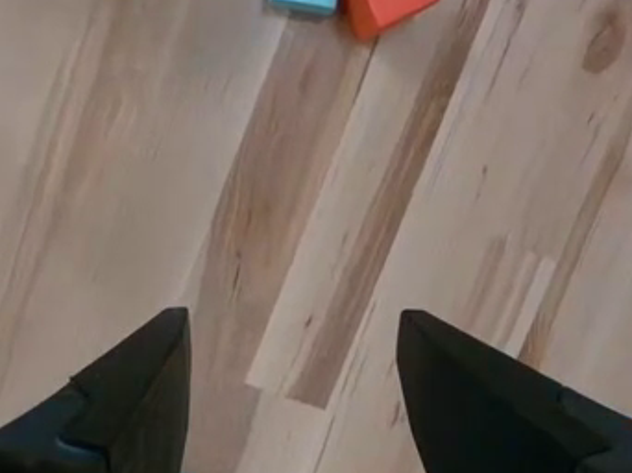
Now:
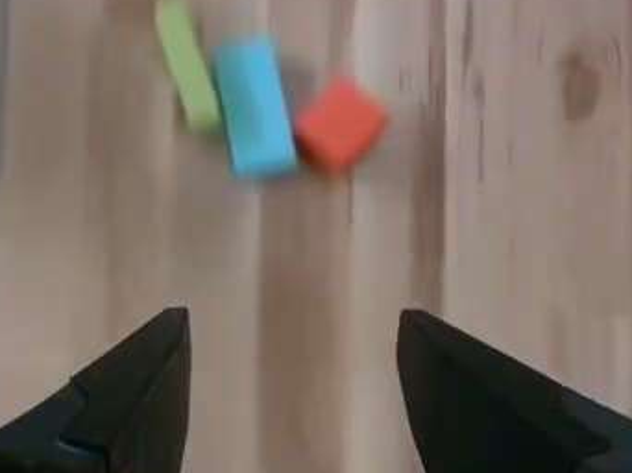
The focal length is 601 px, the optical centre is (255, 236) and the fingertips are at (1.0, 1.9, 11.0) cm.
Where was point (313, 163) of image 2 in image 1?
[345, 16]
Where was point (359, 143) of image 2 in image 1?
[399, 13]
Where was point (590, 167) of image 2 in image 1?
[581, 120]
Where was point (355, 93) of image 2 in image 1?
out of view
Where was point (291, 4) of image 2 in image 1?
out of view
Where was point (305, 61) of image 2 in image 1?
out of view
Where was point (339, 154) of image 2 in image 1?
[377, 16]
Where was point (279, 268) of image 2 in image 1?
[276, 108]
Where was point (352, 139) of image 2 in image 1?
[395, 6]
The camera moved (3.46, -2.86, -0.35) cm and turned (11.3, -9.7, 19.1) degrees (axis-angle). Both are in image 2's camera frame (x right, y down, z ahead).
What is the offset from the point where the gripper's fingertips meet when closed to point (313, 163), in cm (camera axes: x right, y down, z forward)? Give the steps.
Same point in image 1: (345, 16)
Lens distortion: small
Corrected for the turn = (345, 16) rotated by (-11.3, 9.7, -19.1) degrees = (386, 104)
Shift in x = 386 − 313 = 73 px
Pixels from centre = 386 − 255 = 131 px
Depth = (focal length × move right − pixels from centre × move ahead) / shift = (601 × 3.46 − 131 × (-0.35)) / 73 = (2079.46 − (-45.85)) / 73 = 2125.31 / 73 = 29.1 cm
Right of the camera = (x − centre x) × depth / focal length = (313 − 255) × 29.1 / 601 = 2.8 cm
Down from the camera = (y − centre y) × depth / focal length = (163 − 236) × 29.1 / 601 = -3.5 cm
Offset = (right, down, depth) − fingertips = (2.8, -3.5, 29.1) − (1.0, 1.9, 11.0) = (1.8, -5.4, 18.1) cm
If I closed now, would that point be between the fingertips? no
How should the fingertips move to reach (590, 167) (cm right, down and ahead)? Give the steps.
Same point in image 1: (581, 120)
Lens distortion: small
Corrected for the turn = (581, 120) rotated by (-11.3, 9.7, -19.1) degrees = (667, 108)
Shift in x = 667 − 590 = 77 px
Pixels from centre = 667 − 255 = 412 px
Depth = (focal length × move right − pixels from centre × move ahead) / shift = (601 × 3.46 − 412 × (-0.35)) / 77 = (2079.46 − (-144.2)) / 77 = 2223.66 / 77 = 28.9 cm
Right of the camera ≈ 16.3 cm
Down from the camera ≈ -3.4 cm
Offset = (right, down, depth) − fingertips = (16.3, -3.4, 28.9) − (1.0, 1.9, 11.0) = (15.3, -5.3, 17.9) cm
If I closed now, would that point be between the fingertips? no
